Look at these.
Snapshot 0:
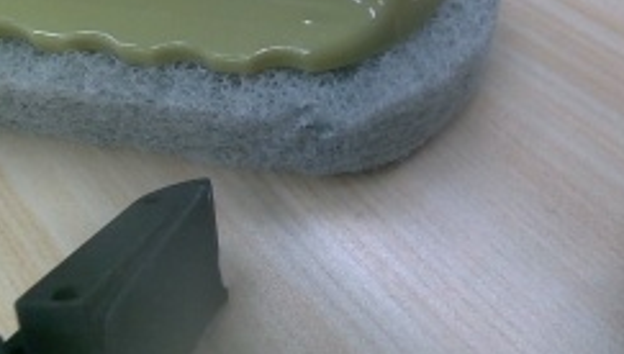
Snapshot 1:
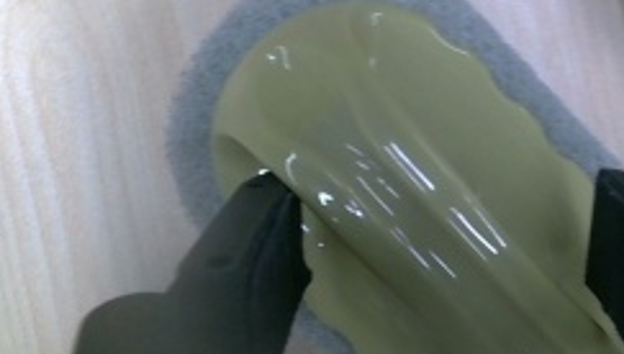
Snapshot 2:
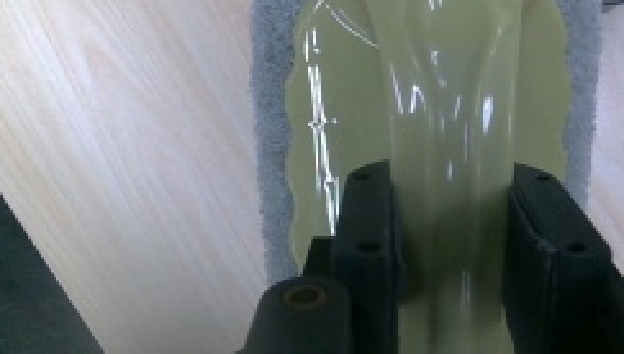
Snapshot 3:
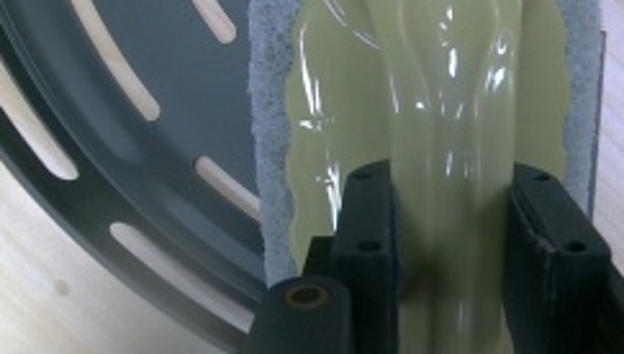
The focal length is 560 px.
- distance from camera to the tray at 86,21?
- 21.6 centimetres
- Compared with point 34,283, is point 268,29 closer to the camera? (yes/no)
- yes
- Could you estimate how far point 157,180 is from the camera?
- 21.7 centimetres
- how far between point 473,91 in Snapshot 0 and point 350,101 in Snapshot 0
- 3.5 centimetres
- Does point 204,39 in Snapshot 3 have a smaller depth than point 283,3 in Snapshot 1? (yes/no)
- no
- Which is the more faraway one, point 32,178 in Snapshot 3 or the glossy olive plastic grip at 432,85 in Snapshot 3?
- point 32,178 in Snapshot 3
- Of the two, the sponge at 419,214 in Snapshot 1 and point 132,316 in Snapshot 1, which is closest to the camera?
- point 132,316 in Snapshot 1
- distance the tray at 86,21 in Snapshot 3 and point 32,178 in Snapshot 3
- 6.4 centimetres
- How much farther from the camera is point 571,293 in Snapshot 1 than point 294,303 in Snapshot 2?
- 2.5 centimetres
